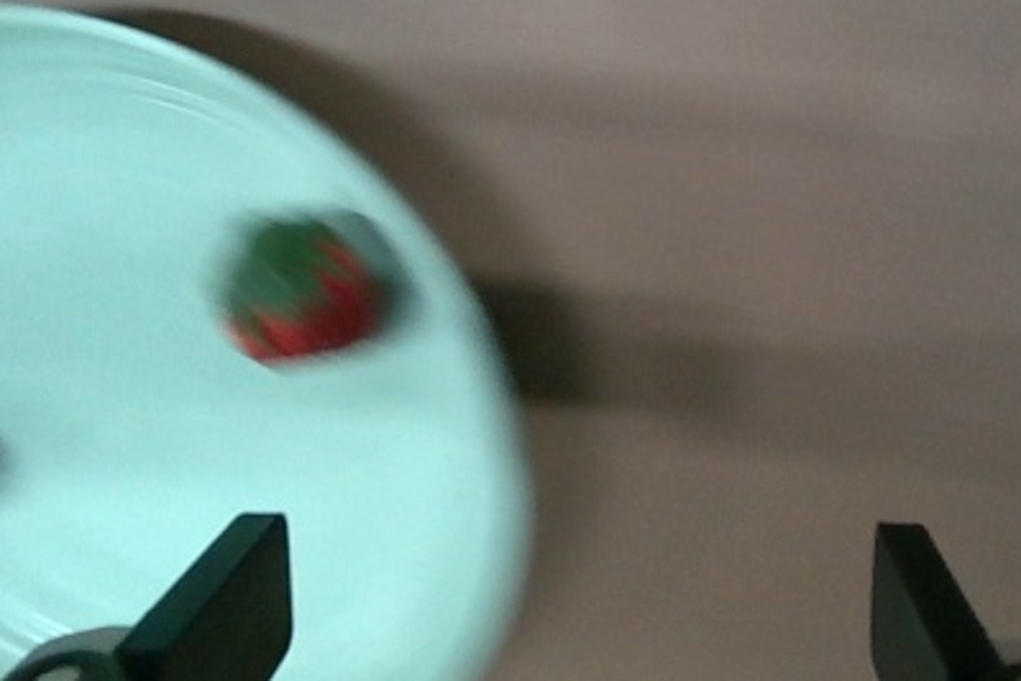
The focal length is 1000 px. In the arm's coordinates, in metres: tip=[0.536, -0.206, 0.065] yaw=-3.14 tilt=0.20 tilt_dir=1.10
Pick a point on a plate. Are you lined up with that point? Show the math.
Plate: pixel (52, 167)
Spot straight below the gripper: (627, 392)
Offset right in the image ≈ -0.129 m
Offset up in the image ≈ 0.054 m
Image right, in the arm's axes = (cos(yaw), sin(yaw)) = (cos(-3.14), sin(-3.14)) = (-1.000, -0.002)
Image up, in the arm's axes = (-sin(yaw), cos(yaw)) = (0.002, -1.000)
Move = offset right × image right + offset up × image up = -0.129 × (-1.000, -0.002) + 0.054 × (0.002, -1.000) = (0.129, -0.054) m
Target = tip + move = (0.536, -0.206) + (0.129, -0.054) = (0.665, -0.260) m
Distance to move = √(0.129² + (-0.054)²) = 0.140 m
Lined up (within 0.02 m)? 0.140 ≥ 0.02, so no
